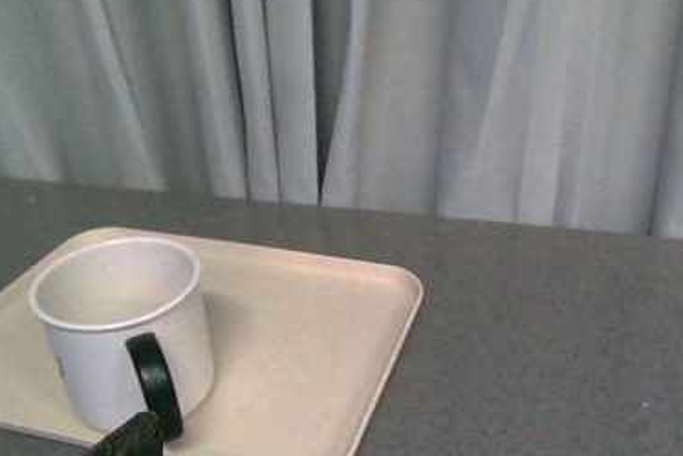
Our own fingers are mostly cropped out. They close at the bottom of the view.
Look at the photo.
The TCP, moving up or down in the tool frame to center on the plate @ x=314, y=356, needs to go 228mm down.
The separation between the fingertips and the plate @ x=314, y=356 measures 404mm.
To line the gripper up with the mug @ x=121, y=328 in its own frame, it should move 159mm to the left and 149mm down.
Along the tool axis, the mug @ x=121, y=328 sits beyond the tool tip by 243mm.
